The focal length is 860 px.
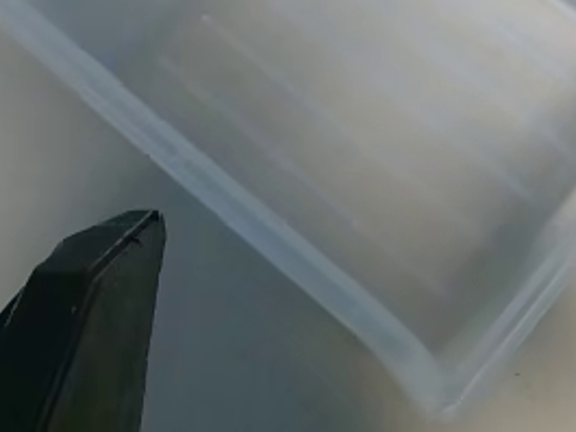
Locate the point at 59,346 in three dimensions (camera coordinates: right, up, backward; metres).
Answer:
(-0.025, -0.014, -0.096)

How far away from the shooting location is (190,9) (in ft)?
0.61

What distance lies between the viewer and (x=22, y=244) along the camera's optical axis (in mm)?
178

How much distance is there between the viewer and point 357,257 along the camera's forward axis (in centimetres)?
16.9

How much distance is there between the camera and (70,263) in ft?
0.36

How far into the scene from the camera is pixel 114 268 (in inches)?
4.38

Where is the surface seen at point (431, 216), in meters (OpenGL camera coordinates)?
(0.029, 0.000, -0.171)

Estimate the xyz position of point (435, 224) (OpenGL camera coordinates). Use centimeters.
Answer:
(3.0, -0.2, -17.0)

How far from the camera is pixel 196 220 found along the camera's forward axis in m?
0.18

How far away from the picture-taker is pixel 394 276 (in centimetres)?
16.8

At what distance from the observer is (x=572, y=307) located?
0.16m

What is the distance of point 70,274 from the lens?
106 mm
